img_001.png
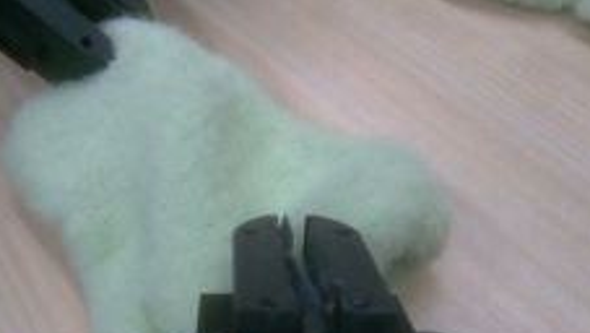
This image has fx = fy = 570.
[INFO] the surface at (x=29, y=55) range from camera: 5.6 inches
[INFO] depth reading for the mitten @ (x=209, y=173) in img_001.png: 4.2 inches
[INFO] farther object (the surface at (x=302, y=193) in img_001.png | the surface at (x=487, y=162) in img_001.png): the surface at (x=487, y=162) in img_001.png
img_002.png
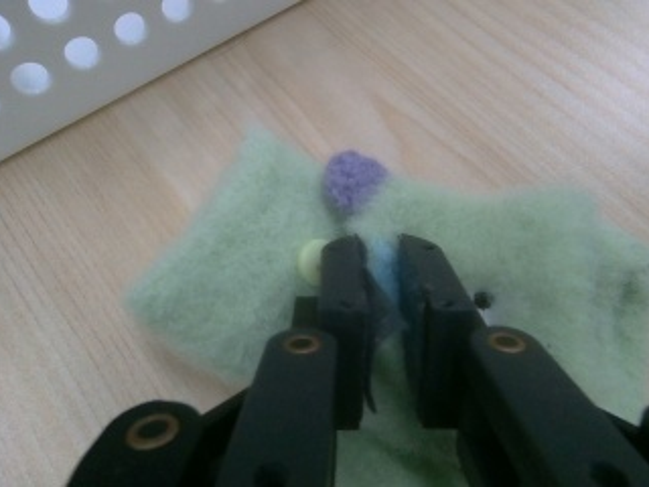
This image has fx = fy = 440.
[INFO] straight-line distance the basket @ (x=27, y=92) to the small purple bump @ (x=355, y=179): 3.7 inches
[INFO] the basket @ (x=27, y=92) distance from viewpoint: 4.8 inches
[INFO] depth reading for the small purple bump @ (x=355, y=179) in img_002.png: 4.1 inches
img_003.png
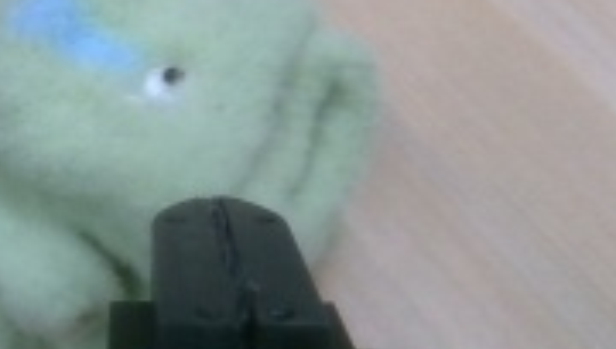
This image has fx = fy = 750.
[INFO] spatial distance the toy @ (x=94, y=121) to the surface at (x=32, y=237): 1.0 inches
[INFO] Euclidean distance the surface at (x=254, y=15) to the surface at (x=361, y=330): 2.8 inches
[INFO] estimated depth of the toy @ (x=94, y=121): 5.2 inches
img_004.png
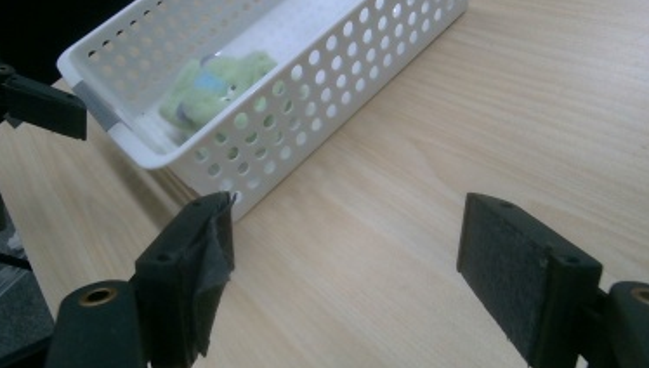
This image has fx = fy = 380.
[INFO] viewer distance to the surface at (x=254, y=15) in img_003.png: 5.9 inches
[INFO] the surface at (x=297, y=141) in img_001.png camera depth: 5.0 inches
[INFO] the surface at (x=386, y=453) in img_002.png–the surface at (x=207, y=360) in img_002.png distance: 1.6 inches
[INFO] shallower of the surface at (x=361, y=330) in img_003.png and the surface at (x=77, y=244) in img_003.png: the surface at (x=77, y=244) in img_003.png
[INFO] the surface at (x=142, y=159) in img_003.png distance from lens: 4.9 inches
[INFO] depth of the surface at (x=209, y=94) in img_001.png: 4.8 inches
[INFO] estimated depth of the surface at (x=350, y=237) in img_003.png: 7.0 inches
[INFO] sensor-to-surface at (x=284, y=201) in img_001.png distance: 4.4 inches
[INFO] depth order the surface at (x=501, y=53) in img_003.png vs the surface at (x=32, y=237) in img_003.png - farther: the surface at (x=501, y=53) in img_003.png
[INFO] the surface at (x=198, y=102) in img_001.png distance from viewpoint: 4.7 inches
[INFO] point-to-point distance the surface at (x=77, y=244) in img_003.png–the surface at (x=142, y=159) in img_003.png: 0.8 inches
